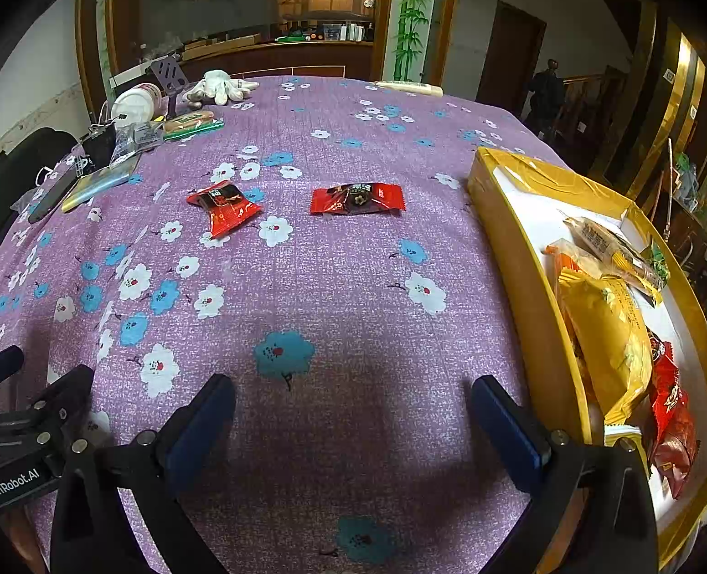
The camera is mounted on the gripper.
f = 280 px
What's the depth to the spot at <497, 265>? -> About 16.9 cm
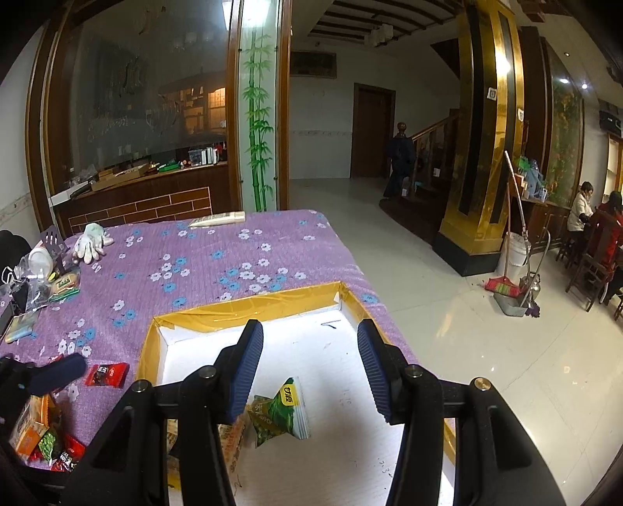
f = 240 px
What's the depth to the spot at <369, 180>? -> About 440.3 cm
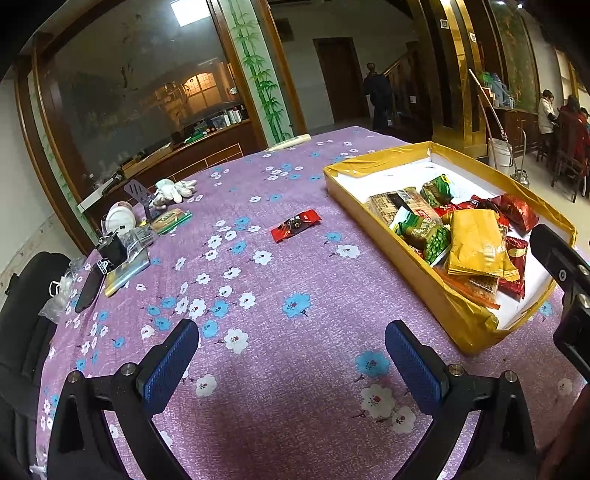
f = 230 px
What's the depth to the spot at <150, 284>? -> About 28.5 cm
